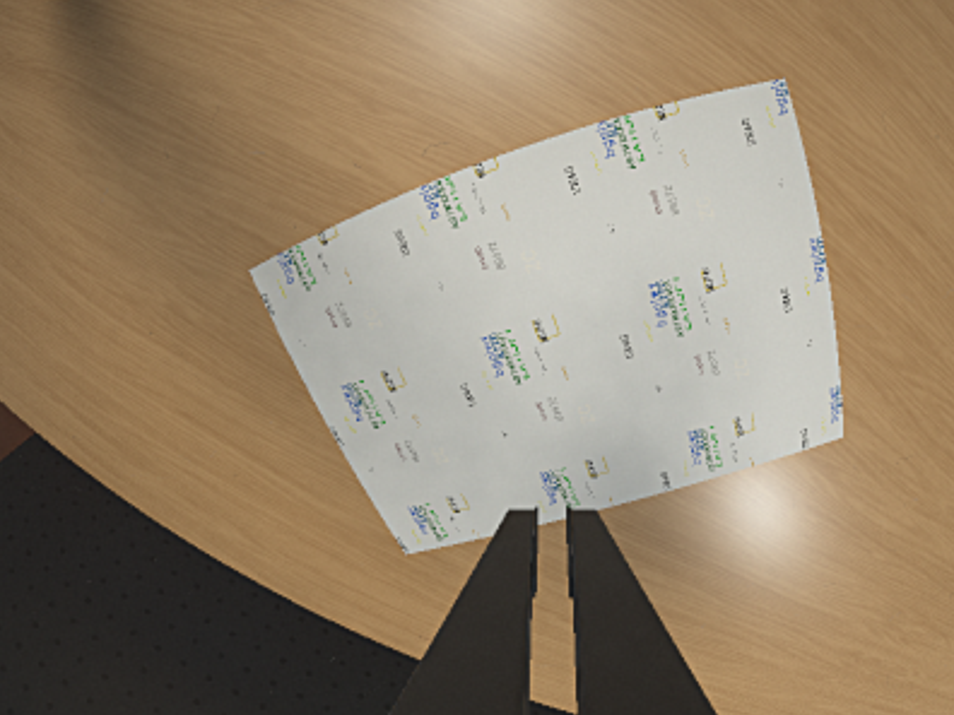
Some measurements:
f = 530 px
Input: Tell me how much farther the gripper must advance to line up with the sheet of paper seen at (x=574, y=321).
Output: Roughly 155 mm ahead of the tips.
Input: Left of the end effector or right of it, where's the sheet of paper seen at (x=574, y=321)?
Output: Right for the sheet of paper seen at (x=574, y=321).
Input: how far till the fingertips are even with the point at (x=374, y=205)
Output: 156 mm from the fingertips.
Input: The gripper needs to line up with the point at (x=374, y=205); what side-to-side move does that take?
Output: 88 mm left, approximately.
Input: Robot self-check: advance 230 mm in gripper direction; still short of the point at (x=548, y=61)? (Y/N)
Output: N
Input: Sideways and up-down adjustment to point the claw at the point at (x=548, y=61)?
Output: 2 mm left and 135 mm up to line up with the point at (x=548, y=61).
